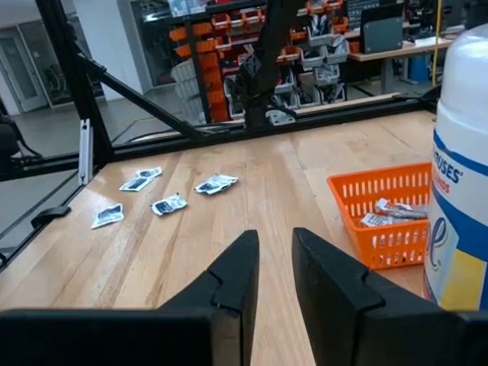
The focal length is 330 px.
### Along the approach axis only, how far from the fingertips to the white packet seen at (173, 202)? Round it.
37 centimeters

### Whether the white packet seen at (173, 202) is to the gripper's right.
No

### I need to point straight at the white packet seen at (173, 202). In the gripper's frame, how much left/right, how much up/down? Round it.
11 centimeters left / 15 centimeters down

